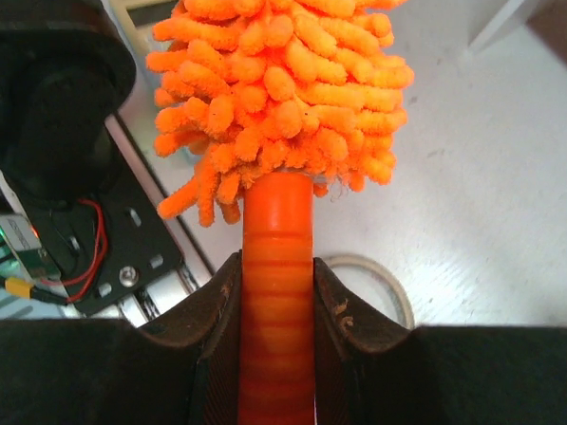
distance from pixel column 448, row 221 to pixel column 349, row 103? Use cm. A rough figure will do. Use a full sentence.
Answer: The distance separating pixel column 448, row 221 and pixel column 349, row 103 is roughly 23 cm.
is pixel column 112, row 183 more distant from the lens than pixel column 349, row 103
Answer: yes
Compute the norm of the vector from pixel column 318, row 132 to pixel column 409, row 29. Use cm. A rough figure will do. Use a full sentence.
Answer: The distance of pixel column 318, row 132 from pixel column 409, row 29 is about 33 cm.
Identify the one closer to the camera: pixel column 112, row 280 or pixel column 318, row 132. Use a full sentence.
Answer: Depth-wise, of pixel column 112, row 280 and pixel column 318, row 132, the nearer is pixel column 318, row 132.
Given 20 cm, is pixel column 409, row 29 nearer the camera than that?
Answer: no
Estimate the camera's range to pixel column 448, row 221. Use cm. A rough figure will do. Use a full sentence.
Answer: The camera depth at pixel column 448, row 221 is 31 cm.
